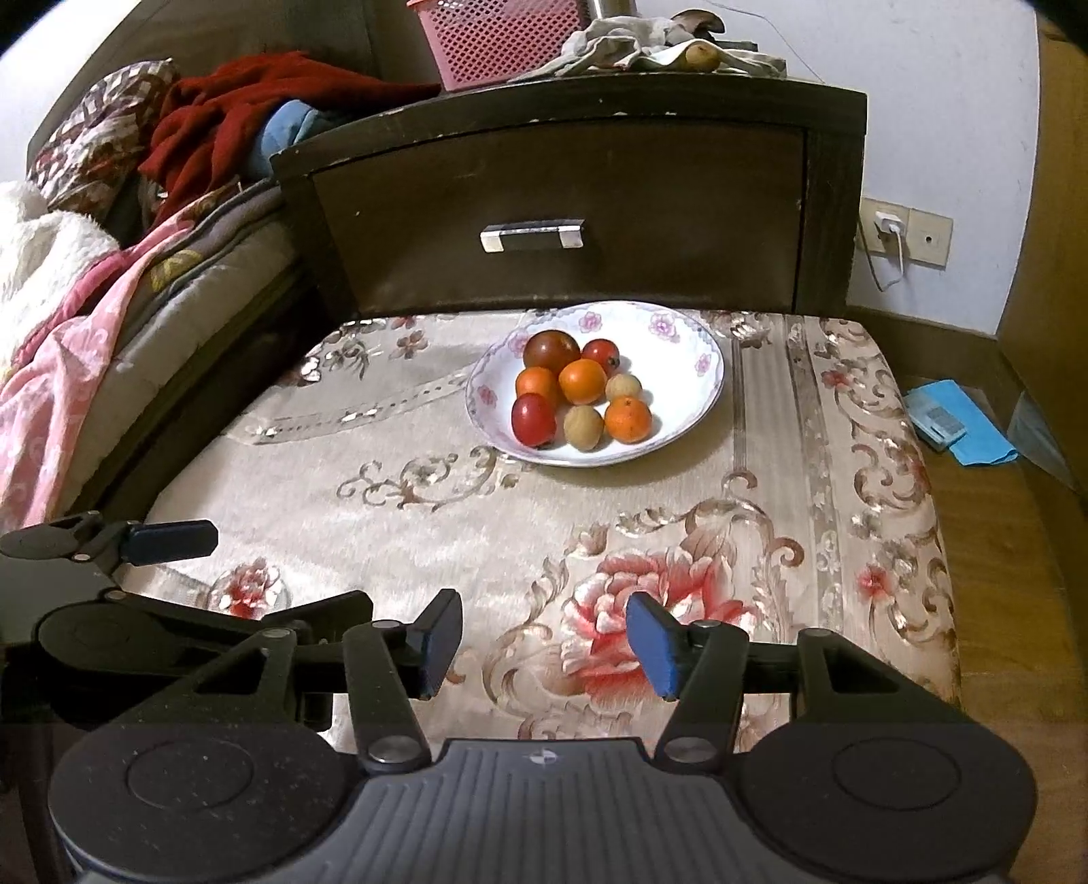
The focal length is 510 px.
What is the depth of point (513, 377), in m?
0.38
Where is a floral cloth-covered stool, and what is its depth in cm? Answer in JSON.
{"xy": [680, 536], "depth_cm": 27.6}
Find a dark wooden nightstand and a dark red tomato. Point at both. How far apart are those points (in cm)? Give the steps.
Dark wooden nightstand: at (564, 203), depth: about 37.5 cm
Dark red tomato: at (551, 349), depth: about 35.3 cm
Difference in the image plane: about 13.7 cm
Depth difference = 37.5 - 35.3 = 2.2 cm
Distance = sqrt(difference in the image plane^2 + depth difference^2) = sqrt(13.7^2 + 2.2^2) = 13.9 cm
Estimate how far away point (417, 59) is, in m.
0.50
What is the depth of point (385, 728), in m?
0.06
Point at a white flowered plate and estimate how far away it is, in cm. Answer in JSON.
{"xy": [687, 343], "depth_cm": 35.4}
